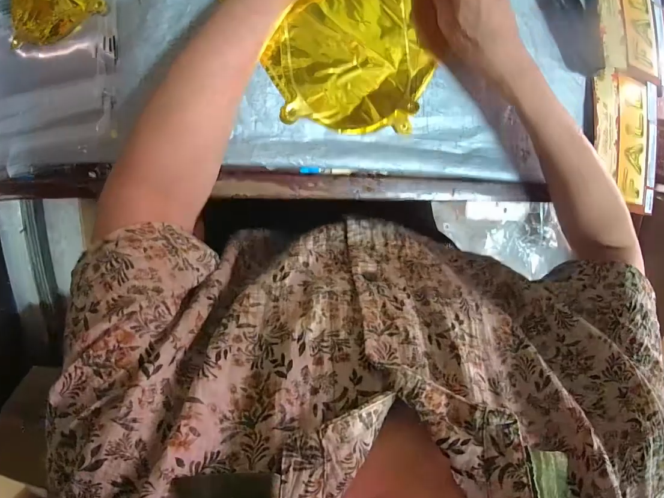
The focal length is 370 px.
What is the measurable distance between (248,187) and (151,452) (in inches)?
9.32

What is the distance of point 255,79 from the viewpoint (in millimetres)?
305

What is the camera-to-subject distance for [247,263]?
14.26 inches

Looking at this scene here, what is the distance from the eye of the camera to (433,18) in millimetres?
291

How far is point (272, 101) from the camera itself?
313 millimetres

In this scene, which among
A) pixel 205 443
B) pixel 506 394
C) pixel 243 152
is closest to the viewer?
pixel 205 443

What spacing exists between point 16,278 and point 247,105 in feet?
3.476

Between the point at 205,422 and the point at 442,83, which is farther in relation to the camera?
the point at 442,83

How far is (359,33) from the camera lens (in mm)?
303

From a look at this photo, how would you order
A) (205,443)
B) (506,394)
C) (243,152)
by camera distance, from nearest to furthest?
1. (205,443)
2. (506,394)
3. (243,152)

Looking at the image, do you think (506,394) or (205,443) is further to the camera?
(506,394)

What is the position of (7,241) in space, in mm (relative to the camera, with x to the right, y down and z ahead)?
(-982, 4, 807)

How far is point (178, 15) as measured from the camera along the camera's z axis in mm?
271

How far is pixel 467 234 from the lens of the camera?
1.087 meters

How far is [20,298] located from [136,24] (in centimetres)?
104.7

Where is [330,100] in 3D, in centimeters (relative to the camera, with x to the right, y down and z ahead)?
(0.0, -13.5, 31.9)

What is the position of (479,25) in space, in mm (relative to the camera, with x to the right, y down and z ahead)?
(130, -183, 254)

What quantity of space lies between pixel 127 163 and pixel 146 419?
0.576 feet

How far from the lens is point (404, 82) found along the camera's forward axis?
32.4 centimetres

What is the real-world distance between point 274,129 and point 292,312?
17.1 cm

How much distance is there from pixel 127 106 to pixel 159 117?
0.098 m

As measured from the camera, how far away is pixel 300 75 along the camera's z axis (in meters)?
0.310

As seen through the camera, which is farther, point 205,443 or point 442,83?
point 442,83
